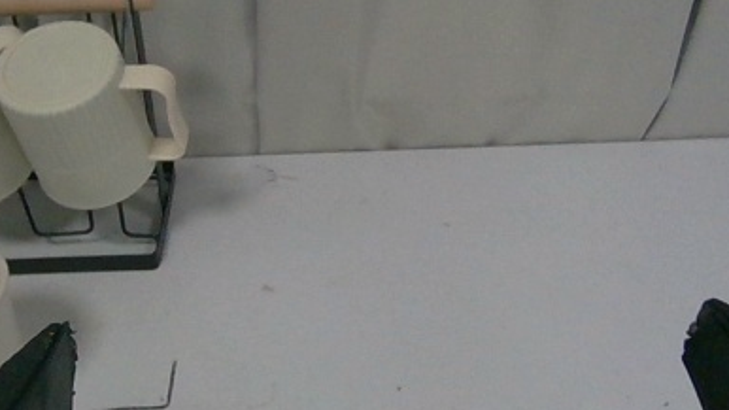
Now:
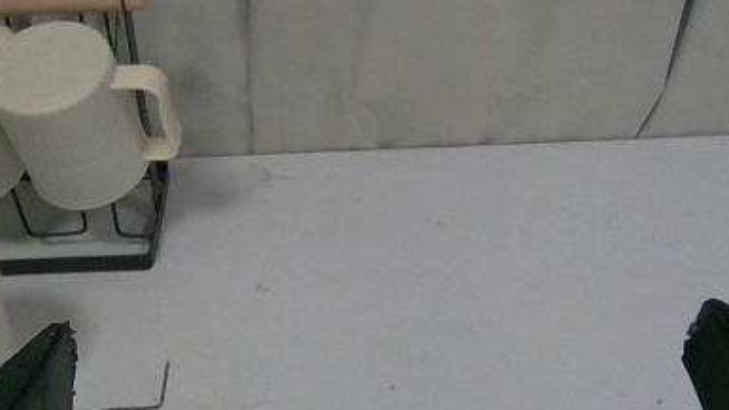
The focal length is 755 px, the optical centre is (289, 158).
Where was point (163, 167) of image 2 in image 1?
[169, 167]
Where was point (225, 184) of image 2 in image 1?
[231, 184]
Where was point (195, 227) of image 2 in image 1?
[201, 227]
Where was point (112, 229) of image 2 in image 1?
[118, 229]
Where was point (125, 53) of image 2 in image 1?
[133, 53]
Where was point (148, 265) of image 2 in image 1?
[154, 265]
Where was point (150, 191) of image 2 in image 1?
[156, 191]
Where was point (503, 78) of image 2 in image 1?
[509, 79]
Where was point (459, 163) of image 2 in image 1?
[465, 164]
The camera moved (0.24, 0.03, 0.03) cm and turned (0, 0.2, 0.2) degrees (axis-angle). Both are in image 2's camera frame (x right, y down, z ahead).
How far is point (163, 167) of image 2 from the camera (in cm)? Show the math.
In image 1: (169, 167)
Lens distortion: small
With the camera's turn undone = (169, 167) rotated by (0, -0.2, -0.2) degrees = (166, 167)
Parallax in x = 166 − 163 = 3 px, too small to triangulate
Depth by eye ≈ 60.7 cm
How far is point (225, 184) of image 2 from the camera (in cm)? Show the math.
In image 1: (231, 184)
Lens distortion: small
With the camera's turn undone = (231, 184) rotated by (0, -0.2, -0.2) degrees = (228, 184)
Parallax in x = 228 − 225 = 3 px, too small to triangulate
Depth by eye ≈ 61.1 cm
